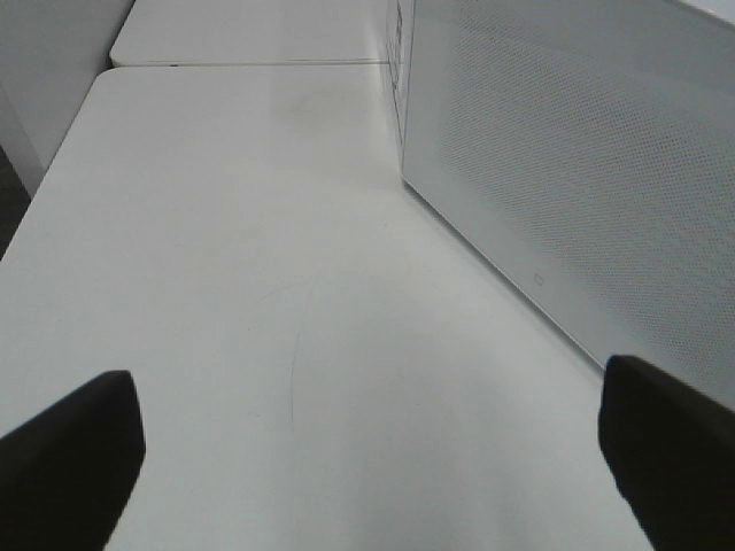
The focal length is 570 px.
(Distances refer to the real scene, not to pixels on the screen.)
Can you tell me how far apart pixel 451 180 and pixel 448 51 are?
109 mm

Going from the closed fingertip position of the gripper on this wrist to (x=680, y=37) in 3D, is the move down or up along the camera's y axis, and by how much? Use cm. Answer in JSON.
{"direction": "up", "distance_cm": 13.4}

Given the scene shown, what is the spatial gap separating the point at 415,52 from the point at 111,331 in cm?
32.4

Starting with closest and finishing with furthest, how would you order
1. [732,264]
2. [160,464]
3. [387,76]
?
1. [732,264]
2. [160,464]
3. [387,76]

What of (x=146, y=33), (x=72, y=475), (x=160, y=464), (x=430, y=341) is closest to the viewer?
(x=72, y=475)

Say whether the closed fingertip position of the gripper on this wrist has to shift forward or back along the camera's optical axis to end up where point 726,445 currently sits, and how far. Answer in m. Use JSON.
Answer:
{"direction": "back", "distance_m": 0.037}

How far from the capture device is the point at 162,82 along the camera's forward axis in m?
0.69

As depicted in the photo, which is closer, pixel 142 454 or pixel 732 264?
pixel 142 454

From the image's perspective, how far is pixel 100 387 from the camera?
10.6cm

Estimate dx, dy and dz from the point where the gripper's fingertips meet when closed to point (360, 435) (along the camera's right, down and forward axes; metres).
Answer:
(-0.004, 0.093, 0.264)

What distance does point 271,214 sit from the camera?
533mm

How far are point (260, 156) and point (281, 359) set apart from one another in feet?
0.82

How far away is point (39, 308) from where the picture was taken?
458 millimetres

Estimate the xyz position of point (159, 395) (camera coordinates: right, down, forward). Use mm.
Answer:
(-146, 103, 405)

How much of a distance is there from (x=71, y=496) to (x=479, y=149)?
0.39m

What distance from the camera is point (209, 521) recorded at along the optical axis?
0.35 metres

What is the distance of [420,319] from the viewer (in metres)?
0.45

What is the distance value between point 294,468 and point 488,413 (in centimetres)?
13.7

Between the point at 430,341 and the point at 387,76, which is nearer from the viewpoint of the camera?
the point at 430,341

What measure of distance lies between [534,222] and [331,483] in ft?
0.76

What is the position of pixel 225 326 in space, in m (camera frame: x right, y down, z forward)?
(-0.110, 0.060, 0.445)

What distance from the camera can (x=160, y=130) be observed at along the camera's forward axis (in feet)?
2.04

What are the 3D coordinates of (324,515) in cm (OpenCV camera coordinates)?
(-2.5, 16.2, 34.9)

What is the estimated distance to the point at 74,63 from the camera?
0.65 metres

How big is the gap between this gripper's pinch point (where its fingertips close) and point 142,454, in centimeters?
4.9

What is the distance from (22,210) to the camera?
59.3 cm

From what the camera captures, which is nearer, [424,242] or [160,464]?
[160,464]
